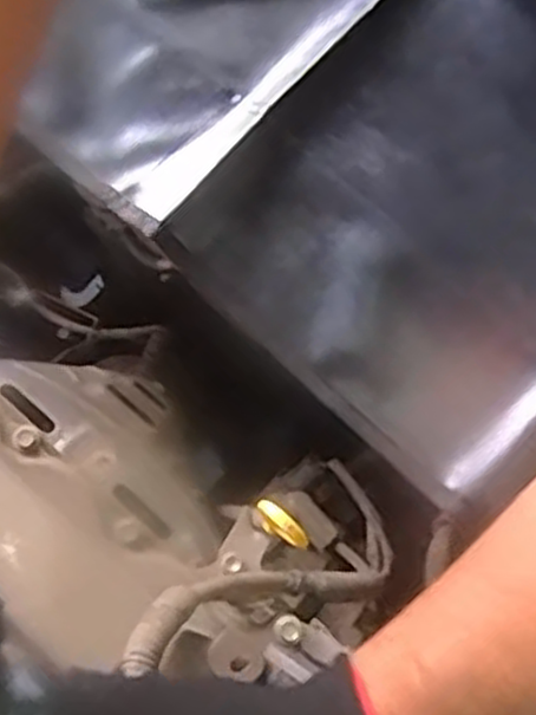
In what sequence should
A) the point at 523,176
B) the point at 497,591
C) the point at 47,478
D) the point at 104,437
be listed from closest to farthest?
1. the point at 497,591
2. the point at 47,478
3. the point at 523,176
4. the point at 104,437

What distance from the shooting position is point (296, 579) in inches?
19.70

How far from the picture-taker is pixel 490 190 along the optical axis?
53.5 cm

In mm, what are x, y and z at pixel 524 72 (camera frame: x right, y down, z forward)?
(159, -177, 552)

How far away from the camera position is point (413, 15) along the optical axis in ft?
1.809

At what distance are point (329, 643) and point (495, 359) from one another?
18.7 cm

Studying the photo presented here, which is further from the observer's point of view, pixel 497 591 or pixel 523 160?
pixel 523 160

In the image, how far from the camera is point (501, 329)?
20.35 inches

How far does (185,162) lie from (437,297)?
0.167 m

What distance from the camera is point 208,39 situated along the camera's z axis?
0.540 metres

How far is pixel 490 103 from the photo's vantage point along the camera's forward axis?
0.546 metres

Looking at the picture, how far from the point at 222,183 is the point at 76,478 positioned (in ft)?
0.613

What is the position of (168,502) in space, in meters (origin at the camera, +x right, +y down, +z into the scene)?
(-0.069, 0.100, 0.600)

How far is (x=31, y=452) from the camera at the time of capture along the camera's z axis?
1.624 ft

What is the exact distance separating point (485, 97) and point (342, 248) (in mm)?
135

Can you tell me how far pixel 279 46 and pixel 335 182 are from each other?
9.6 centimetres

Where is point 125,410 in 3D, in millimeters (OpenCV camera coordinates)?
(-101, 38, 618)

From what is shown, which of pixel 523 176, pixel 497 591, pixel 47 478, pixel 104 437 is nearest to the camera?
pixel 497 591

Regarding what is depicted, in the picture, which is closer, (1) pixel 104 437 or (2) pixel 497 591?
(2) pixel 497 591

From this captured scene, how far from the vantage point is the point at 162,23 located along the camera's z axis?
54.2cm

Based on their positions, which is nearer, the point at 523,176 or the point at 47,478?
the point at 47,478

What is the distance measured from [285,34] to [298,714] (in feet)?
1.298

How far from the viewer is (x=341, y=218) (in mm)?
522
